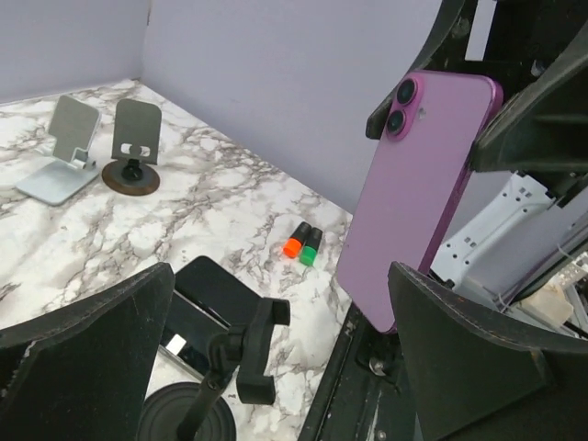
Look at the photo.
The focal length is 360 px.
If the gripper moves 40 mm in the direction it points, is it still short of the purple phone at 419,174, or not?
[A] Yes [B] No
A

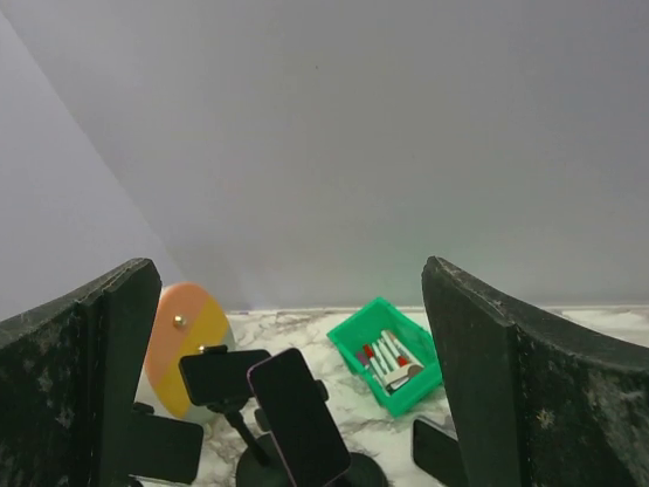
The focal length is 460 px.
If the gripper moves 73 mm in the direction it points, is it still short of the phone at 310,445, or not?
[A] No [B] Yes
A

